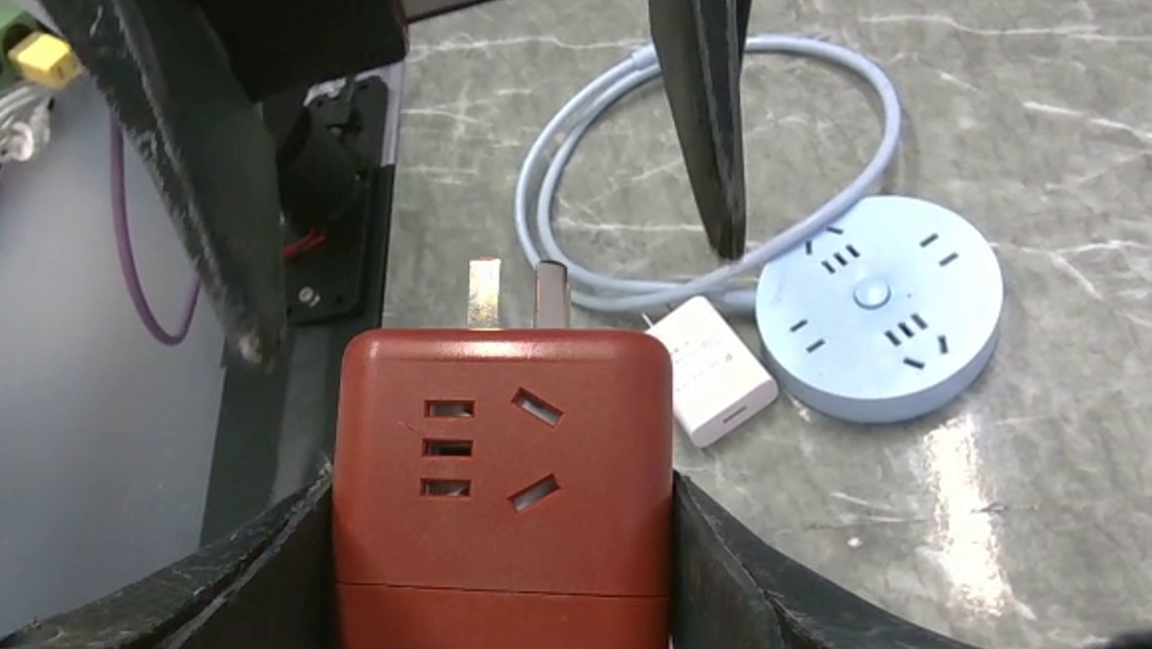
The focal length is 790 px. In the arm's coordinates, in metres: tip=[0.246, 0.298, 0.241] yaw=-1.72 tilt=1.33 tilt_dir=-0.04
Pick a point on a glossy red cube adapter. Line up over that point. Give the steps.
Glossy red cube adapter: at (504, 474)
Where the gripper would land: (501, 493)
Gap right in the image ≈ 0.012 m
Gap up in the image ≈ -0.005 m, after correcting for the viewing angle (in raw pixels, the point is above the landing spot)
Image right, in the arm's axes = (cos(yaw), sin(yaw)) = (cos(-1.72), sin(-1.72)) = (-0.149, -0.989)
Image up, in the arm's axes = (-sin(yaw), cos(yaw)) = (0.989, -0.149)
Move = gap right × image right + gap up × image up = 0.012 × (-0.149, -0.989) + (-0.005) × (0.989, -0.149) = (-0.007, -0.011) m
New position = tip + move = (0.246, 0.298) + (-0.007, -0.011) = (0.239, 0.287) m
Length of the move = √((-0.007)² + (-0.011)²) = 0.013 m
Lined up before moving (within 0.02 m)? 0.013 < 0.02, so yes
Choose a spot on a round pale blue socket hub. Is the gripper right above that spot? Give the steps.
Round pale blue socket hub: at (880, 311)
Where the gripper would land: (501, 493)
Gap right in the image ≈ 0.082 m
Gap up in the image ≈ 0.130 m
Image right, in the arm's axes = (cos(yaw), sin(yaw)) = (cos(-1.72), sin(-1.72)) = (-0.149, -0.989)
Image up, in the arm's axes = (-sin(yaw), cos(yaw)) = (0.989, -0.149)
Move = gap right × image right + gap up × image up = 0.082 × (-0.149, -0.989) + 0.130 × (0.989, -0.149) = (0.116, -0.100) m
New position = tip + move = (0.246, 0.298) + (0.116, -0.100) = (0.362, 0.198) m
Length of the move = √(0.116² + (-0.100)²) = 0.153 m
Lined up (within 0.02 m)? 0.153 ≥ 0.02, so no
